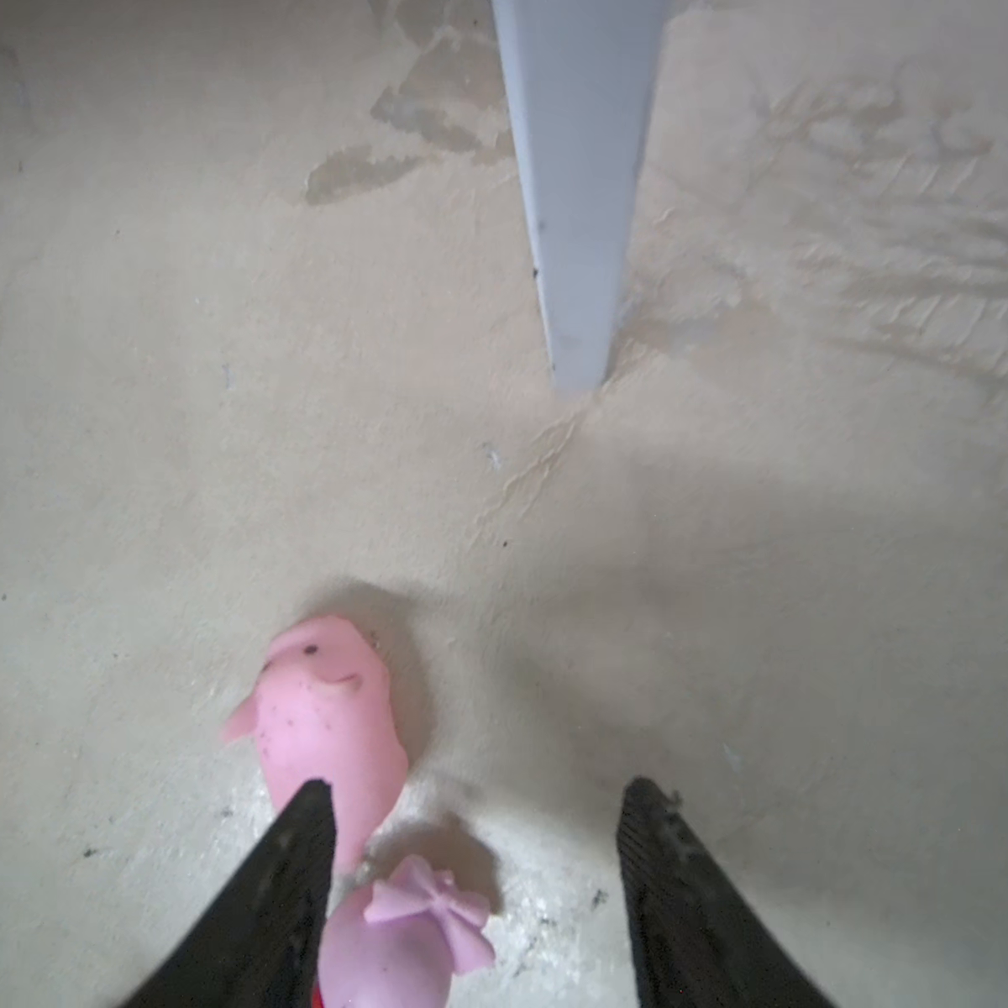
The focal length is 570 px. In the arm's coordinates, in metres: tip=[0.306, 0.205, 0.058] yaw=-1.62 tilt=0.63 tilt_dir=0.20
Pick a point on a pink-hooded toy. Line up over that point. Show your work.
Pink-hooded toy: at (406, 933)
Spot straight below the gripper: (504, 746)
Error right in the image ~ -0.018 m
Error up in the image ~ -0.030 m
Image right, in the arm's axes = (cos(yaw), sin(yaw)) = (cos(-1.62), sin(-1.62)) = (-0.049, -0.999)
Image up, in the arm's axes = (-sin(yaw), cos(yaw)) = (0.999, -0.049)
Move = error right * image right + error up * image up = -0.018 * (-0.049, -0.999) + (-0.030) * (0.999, -0.049) = (-0.029, 0.019) m
Target = tip + move = (0.306, 0.205) + (-0.029, 0.019) = (0.277, 0.224) m
Length of the move = sqrt((-0.029)**2 + 0.019**2) = 0.035 m
Lined up before the move (within 0.02 m)? 0.035 >= 0.02, so no
